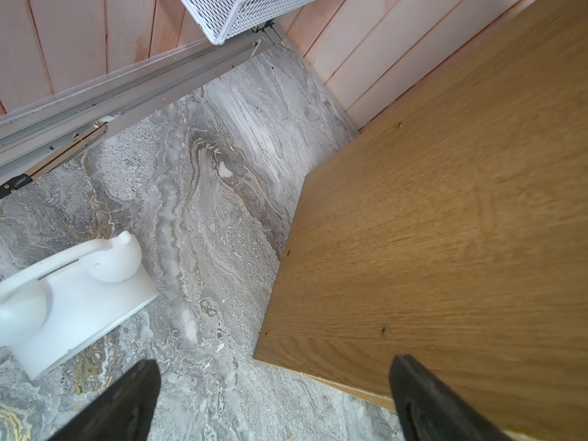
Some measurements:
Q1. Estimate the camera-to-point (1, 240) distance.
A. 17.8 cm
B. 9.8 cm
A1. A.

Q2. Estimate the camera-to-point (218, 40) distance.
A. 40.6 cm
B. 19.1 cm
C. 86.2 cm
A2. B.

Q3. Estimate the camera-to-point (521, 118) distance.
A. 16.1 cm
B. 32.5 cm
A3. A.

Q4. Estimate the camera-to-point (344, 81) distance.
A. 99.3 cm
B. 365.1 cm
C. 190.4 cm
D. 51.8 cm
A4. D.

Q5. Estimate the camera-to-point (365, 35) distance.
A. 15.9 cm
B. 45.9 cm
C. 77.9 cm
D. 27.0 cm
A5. B.

